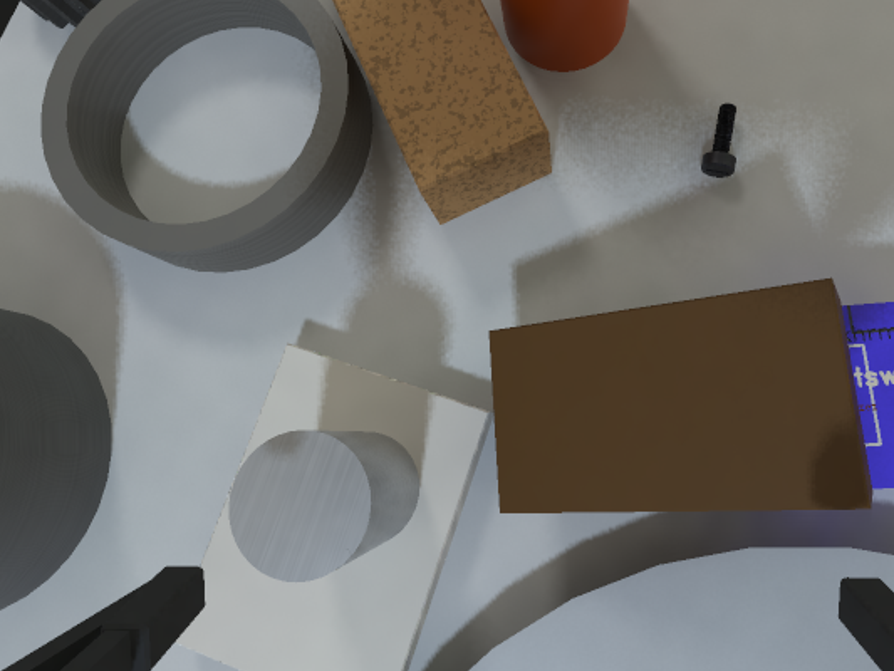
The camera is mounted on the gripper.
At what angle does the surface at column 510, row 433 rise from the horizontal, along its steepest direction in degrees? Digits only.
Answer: 24
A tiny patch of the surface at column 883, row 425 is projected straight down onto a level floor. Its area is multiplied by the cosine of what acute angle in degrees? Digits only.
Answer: 0
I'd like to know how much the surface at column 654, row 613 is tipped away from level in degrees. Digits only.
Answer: 9
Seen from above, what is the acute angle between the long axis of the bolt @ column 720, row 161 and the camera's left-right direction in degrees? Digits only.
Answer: 77
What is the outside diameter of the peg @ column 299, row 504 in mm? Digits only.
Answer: 30
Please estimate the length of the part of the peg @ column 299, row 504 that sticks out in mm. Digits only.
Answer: 44
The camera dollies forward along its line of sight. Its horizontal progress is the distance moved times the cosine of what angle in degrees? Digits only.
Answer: 77
